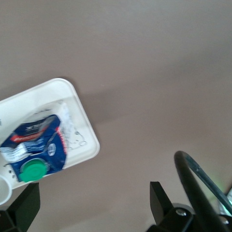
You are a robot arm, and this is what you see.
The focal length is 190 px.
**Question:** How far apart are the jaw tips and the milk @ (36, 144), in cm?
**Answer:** 12.5 cm

